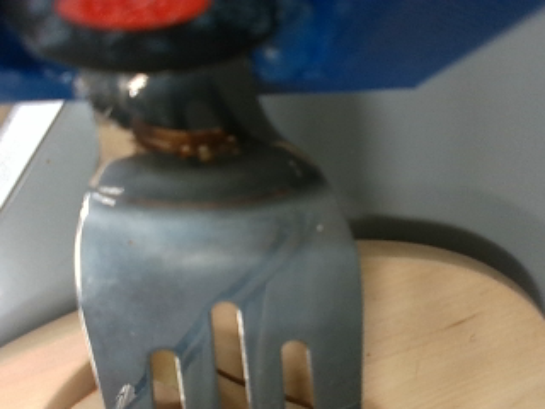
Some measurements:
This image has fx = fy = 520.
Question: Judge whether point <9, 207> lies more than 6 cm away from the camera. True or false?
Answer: True.

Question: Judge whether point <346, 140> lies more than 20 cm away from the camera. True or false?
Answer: False.

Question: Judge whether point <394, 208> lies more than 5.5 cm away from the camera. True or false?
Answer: True.

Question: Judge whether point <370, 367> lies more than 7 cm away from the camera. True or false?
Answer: True.

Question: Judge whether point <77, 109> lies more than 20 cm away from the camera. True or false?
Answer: False.

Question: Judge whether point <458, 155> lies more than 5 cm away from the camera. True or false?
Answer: True.

